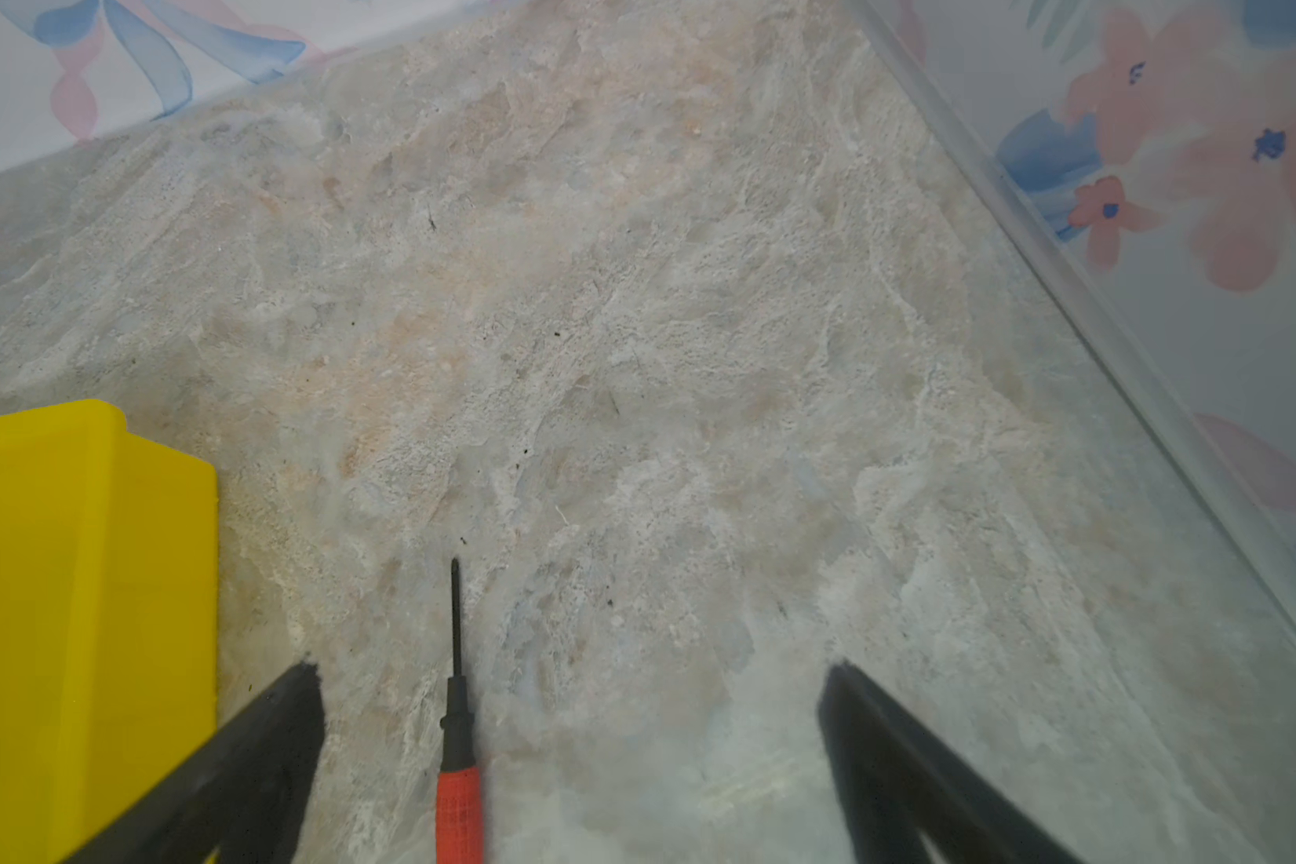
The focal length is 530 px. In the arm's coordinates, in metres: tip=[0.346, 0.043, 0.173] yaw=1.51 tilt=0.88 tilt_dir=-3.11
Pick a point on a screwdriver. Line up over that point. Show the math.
Screwdriver: pixel (458, 793)
Spot straight below the gripper: (611, 656)
Offset right in the picture: about -0.062 m
Offset up in the picture: about -0.047 m
Picture right, in the arm's axes = (cos(yaw), sin(yaw)) = (cos(1.51), sin(1.51)) = (0.061, 0.998)
Picture up, in the arm's axes = (-sin(yaw), cos(yaw)) = (-0.998, 0.061)
Move = offset right * picture right + offset up * picture up = -0.062 * (0.061, 0.998) + (-0.047) * (-0.998, 0.061) = (0.043, -0.065) m
Goal = tip + move = (0.346, 0.043) + (0.043, -0.065) = (0.389, -0.022) m
Distance to move = sqrt(0.043^2 + (-0.065)^2) = 0.078 m
Lined up before the move (within 0.02 m)? 0.078 >= 0.02, so no
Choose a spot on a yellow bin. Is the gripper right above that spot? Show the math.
Yellow bin: pixel (34, 525)
Spot straight below the gripper: (611, 656)
Offset right in the picture: about -0.298 m
Offset up in the picture: about 0.059 m
Picture right, in the arm's axes = (cos(yaw), sin(yaw)) = (cos(1.51), sin(1.51)) = (0.061, 0.998)
Picture up, in the arm's axes = (-sin(yaw), cos(yaw)) = (-0.998, 0.061)
Move = offset right * picture right + offset up * picture up = -0.298 * (0.061, 0.998) + 0.059 * (-0.998, 0.061) = (-0.077, -0.294) m
Goal = tip + move = (0.346, 0.043) + (-0.077, -0.294) = (0.269, -0.251) m
Distance to move = sqrt((-0.077)^2 + (-0.294)^2) = 0.304 m
Lined up (within 0.02 m)? 0.304 >= 0.02, so no
